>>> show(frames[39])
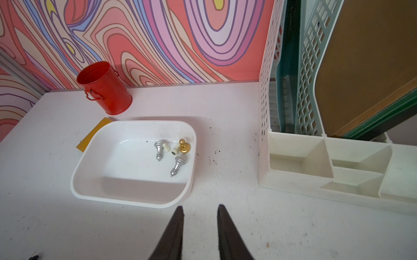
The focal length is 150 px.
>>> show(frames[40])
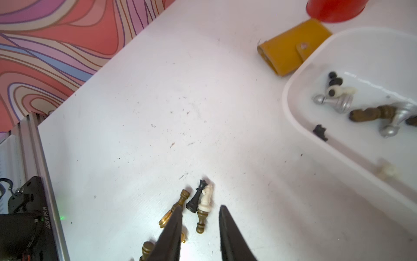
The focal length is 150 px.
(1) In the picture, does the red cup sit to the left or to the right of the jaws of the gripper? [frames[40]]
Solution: right
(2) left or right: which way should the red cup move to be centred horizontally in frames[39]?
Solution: right
